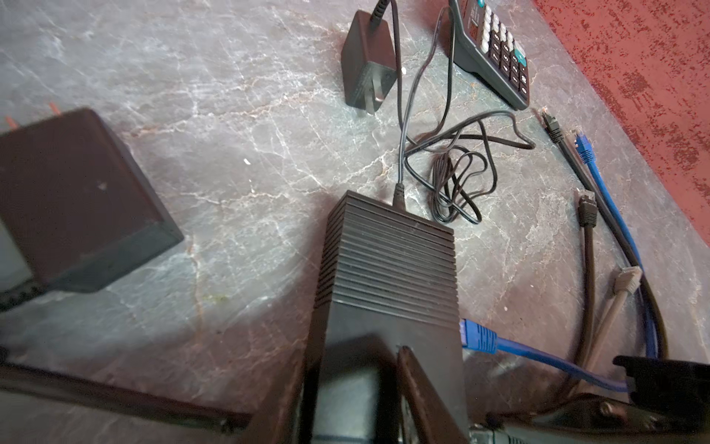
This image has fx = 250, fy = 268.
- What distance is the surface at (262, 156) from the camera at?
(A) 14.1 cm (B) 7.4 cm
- (A)
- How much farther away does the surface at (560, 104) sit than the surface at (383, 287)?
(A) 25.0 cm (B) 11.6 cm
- (A)
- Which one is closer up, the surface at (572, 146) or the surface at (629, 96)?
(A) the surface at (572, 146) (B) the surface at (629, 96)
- (A)
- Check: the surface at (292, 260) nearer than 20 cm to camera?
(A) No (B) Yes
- (B)
